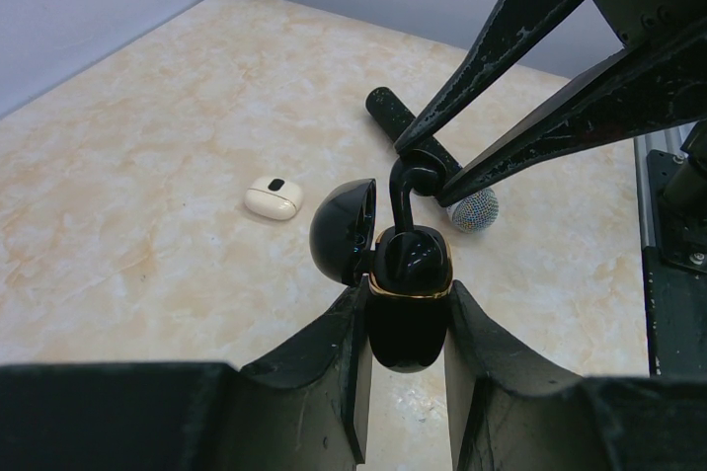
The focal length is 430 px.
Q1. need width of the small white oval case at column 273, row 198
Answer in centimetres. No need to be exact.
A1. I'd say 5 cm.

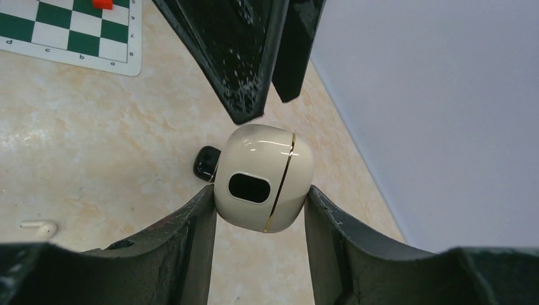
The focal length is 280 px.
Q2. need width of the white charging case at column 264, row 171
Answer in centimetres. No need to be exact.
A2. I'd say 4 cm.

